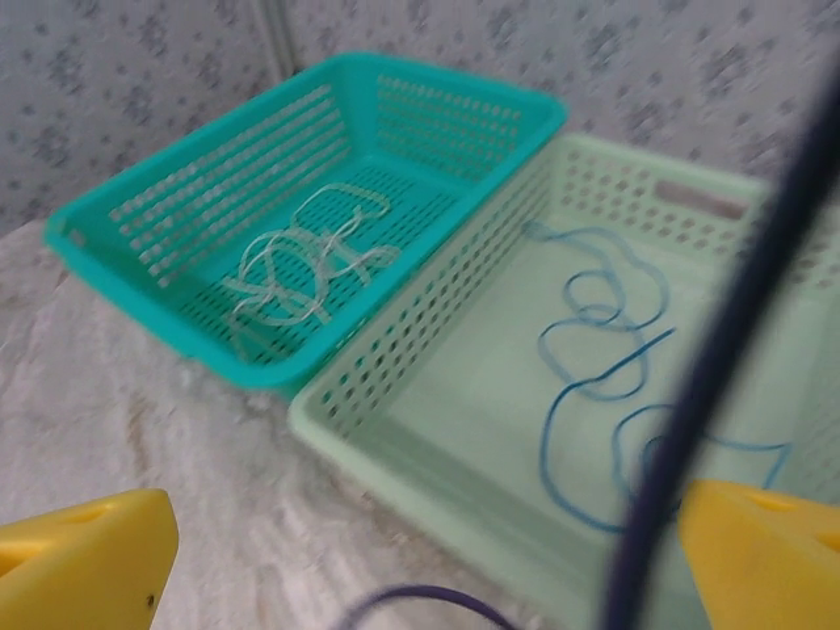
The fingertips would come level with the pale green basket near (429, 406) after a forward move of 23.1 centimetres.
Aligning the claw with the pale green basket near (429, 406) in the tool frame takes 0.6 centimetres right and 14.0 centimetres down.
